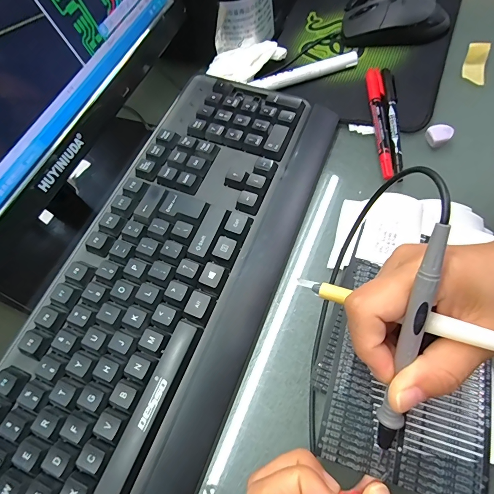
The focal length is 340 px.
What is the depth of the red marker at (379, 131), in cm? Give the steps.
Edge pixels: (372, 68), (389, 179)
Real span across the line of sight ~ 10.9 cm
Span in pixels = sqrt((389 - 372)**2 + (179 - 68)**2) = 112 px
Depth = focal length * real span / span in pixels = 340 * 10.9 / 112 = 33.1 cm
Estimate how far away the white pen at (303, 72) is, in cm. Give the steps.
Edge pixels: (251, 86), (357, 54)
Real span across the line of sight ~ 12.2 cm
Span in pixels = sqrt((357 - 251)**2 + (86 - 54)**2) = 111 px
Depth = focal length * real span / span in pixels = 340 * 12.2 / 111 = 37.4 cm
